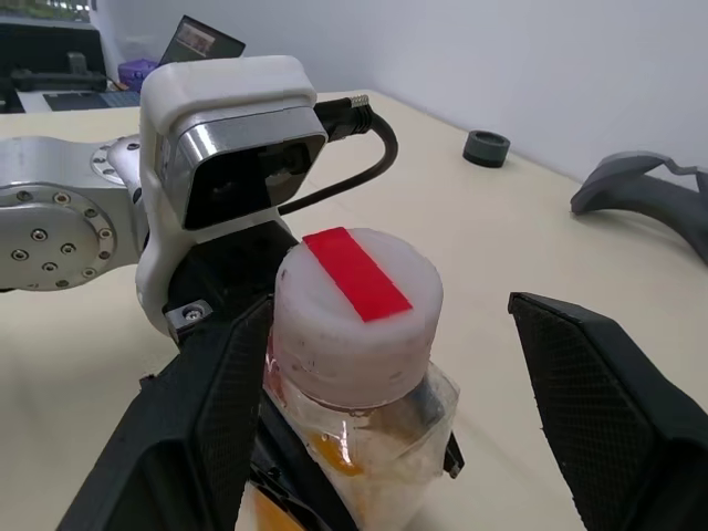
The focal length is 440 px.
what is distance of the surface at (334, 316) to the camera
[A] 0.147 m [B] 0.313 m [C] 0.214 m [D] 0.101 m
D
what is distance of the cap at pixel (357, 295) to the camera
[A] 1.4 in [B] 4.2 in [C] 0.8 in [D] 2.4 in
B
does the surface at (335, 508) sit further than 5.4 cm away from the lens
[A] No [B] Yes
B
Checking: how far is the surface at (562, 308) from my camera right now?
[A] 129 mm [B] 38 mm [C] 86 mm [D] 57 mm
C
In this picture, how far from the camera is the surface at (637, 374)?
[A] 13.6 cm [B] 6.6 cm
B
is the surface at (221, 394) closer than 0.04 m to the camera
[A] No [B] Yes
A
